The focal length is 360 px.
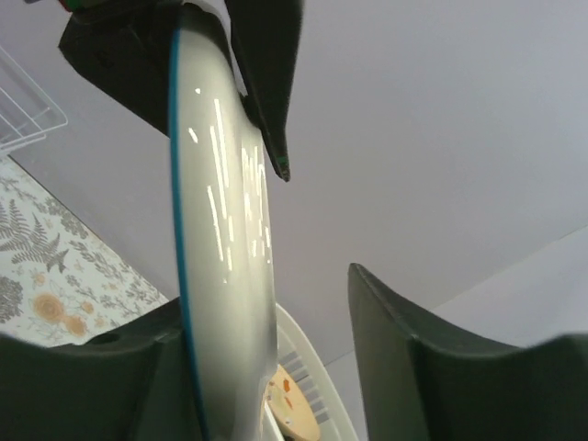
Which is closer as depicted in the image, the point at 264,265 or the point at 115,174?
the point at 264,265

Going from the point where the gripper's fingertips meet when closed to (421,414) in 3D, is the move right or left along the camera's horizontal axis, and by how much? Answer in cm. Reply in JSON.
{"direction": "right", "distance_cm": 2.4}

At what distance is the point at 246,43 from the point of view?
0.330 ft

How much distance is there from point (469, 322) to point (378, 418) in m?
0.75

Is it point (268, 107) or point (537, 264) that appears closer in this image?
point (268, 107)

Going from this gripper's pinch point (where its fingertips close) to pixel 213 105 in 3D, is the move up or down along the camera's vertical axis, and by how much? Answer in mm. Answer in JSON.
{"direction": "up", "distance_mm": 49}

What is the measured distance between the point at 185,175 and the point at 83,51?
5.4 cm

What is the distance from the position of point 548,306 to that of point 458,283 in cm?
17.0

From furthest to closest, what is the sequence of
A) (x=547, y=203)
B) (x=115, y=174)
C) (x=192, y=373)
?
(x=547, y=203) → (x=115, y=174) → (x=192, y=373)

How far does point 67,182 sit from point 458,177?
0.69 m

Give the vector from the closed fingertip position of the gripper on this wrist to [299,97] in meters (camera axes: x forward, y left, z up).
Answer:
(0.433, -0.009, 0.224)

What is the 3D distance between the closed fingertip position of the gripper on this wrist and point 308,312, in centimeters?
65.8

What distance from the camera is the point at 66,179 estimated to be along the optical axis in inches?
22.69

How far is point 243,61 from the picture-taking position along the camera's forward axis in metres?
0.10

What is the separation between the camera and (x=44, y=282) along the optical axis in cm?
45.9

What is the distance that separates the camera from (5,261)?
427 mm

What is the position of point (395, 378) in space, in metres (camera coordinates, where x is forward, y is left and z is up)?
(0.076, -0.021, -0.033)

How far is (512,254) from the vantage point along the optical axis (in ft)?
2.58

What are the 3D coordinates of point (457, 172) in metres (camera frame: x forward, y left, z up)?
(0.683, -0.309, 0.099)

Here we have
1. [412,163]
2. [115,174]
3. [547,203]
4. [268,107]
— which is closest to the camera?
[268,107]

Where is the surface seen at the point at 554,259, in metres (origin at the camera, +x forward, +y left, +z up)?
(0.743, -0.542, -0.073)

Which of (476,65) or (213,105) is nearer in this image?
(213,105)

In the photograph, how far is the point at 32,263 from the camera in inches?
18.09

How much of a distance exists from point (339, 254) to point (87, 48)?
65.5cm

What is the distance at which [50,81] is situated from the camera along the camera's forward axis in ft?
1.70

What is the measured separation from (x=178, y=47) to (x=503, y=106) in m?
0.70

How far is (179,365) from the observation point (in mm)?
76
